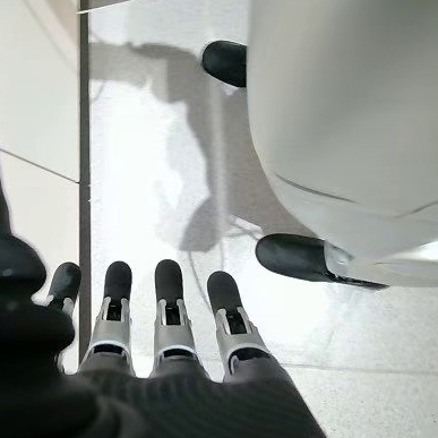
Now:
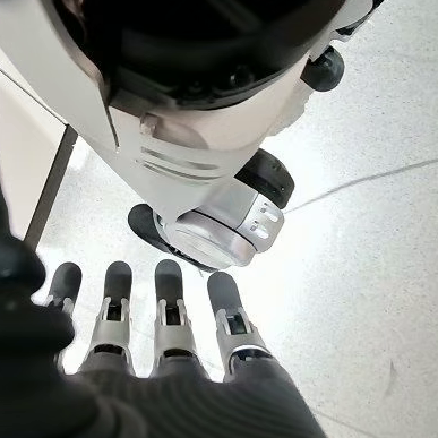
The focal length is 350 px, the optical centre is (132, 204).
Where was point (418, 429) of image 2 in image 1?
out of view
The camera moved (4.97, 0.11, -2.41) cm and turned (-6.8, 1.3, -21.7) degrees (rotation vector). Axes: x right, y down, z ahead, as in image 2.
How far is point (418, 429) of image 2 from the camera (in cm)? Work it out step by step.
Same point in image 1: out of view, so can't triangulate
Depth: about 48.2 cm
